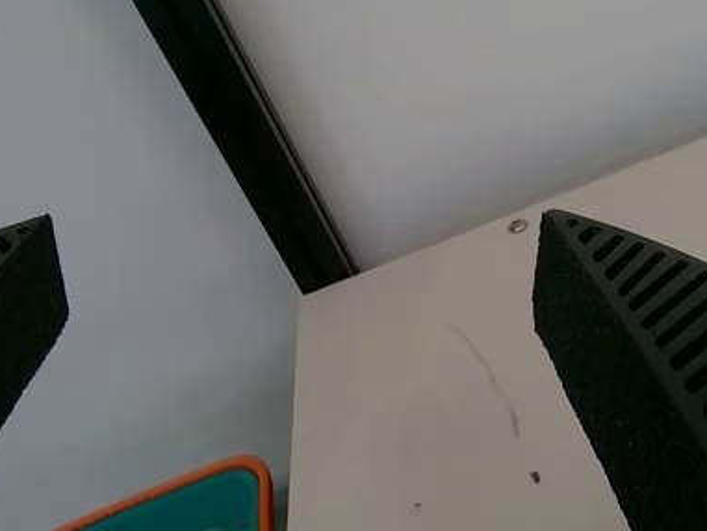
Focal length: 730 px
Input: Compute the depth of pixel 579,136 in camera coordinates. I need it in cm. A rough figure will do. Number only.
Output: 55
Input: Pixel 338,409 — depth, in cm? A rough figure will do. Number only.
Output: 44
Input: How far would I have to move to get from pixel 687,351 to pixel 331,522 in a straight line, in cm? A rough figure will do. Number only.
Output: 31
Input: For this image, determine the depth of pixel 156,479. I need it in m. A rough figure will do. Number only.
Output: 0.72
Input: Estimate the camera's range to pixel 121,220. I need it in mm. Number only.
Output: 568
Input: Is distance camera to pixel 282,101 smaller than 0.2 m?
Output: No.
